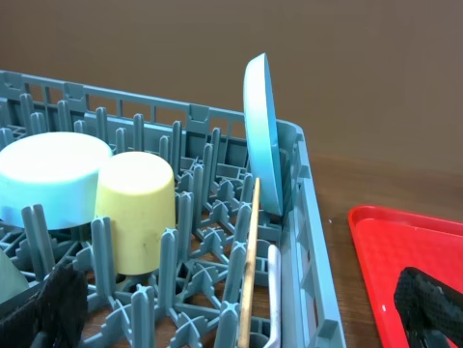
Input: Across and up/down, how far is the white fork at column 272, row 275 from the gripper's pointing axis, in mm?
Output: 29 millimeters to the right, 143 millimeters down
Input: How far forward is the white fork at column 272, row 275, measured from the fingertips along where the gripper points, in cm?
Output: 15.2 centimeters
